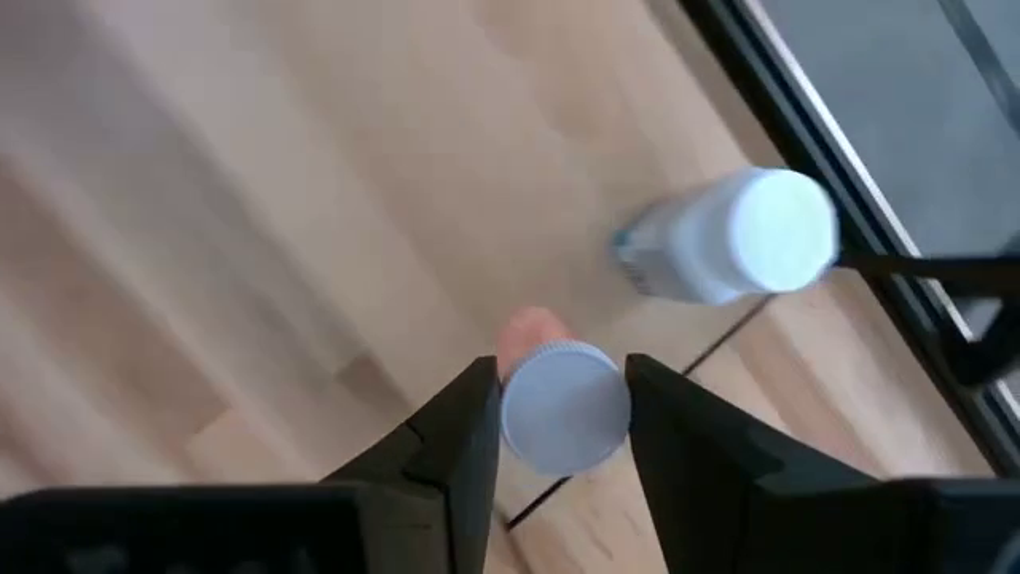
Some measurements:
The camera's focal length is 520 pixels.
(1) What's the depth of the larger white bottle seen at (737, 239) in this frame (centimeters)? Round it.
Solution: 16 centimetres.
(2) For a 4.7 centimetres opening, is the white cap seen at (558, 405) narrow enough? Write 1 for yes and 0 for no.
Solution: 1
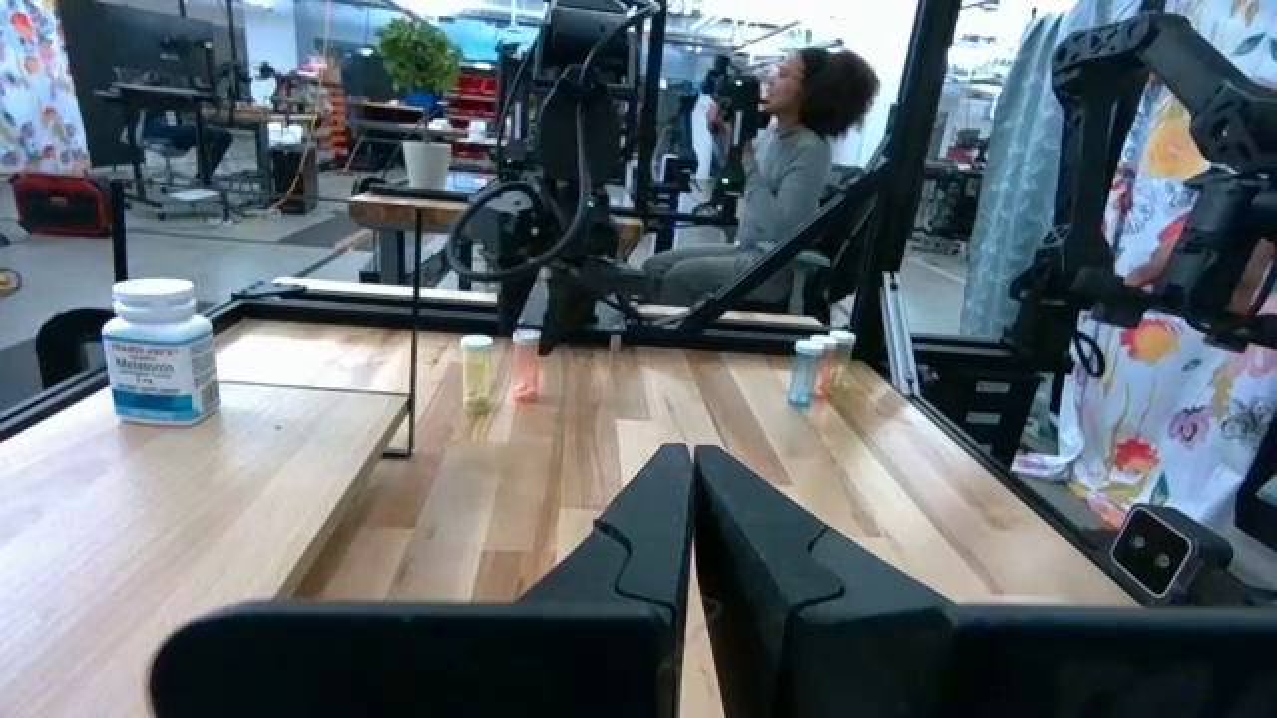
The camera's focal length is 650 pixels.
(3) What's the depth of the shelf seen at (300, 389) in this frame (centimeters)? Round it.
Solution: 47 centimetres.
